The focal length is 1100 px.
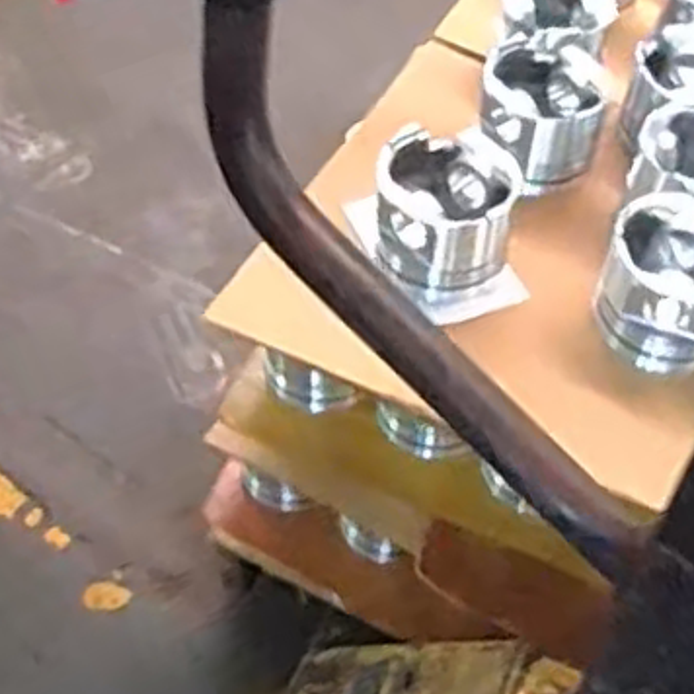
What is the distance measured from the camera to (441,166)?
0.90 m

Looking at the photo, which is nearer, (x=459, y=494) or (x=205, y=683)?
(x=459, y=494)

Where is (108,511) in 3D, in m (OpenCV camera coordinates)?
(-0.296, 0.203, 1.513)

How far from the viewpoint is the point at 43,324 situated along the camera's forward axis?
5.774 ft

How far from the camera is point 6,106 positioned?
200.8 centimetres

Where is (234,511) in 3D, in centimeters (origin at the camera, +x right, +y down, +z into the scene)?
(-11.6, 17.4, 126.7)

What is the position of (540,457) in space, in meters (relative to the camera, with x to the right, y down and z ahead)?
(0.061, 0.034, 0.348)

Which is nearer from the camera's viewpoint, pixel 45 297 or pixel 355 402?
pixel 355 402

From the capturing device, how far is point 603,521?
34.9 cm

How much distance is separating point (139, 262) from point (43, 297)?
14.9 centimetres

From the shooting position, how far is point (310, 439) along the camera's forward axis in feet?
3.61

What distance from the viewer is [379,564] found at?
1219 mm

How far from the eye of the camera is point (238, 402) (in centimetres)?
111.4

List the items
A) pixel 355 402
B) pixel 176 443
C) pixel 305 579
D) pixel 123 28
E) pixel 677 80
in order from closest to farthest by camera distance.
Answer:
1. pixel 677 80
2. pixel 355 402
3. pixel 305 579
4. pixel 176 443
5. pixel 123 28

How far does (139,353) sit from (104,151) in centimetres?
48.8

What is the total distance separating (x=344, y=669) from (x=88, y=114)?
121.0 centimetres

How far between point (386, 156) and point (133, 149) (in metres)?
1.26

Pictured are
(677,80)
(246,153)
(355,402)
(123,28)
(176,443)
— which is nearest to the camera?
(246,153)

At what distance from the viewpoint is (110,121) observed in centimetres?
201.8

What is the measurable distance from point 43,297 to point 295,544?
715 millimetres

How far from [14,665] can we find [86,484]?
0.23 m

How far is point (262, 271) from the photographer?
34.87 inches

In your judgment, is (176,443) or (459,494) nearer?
(459,494)
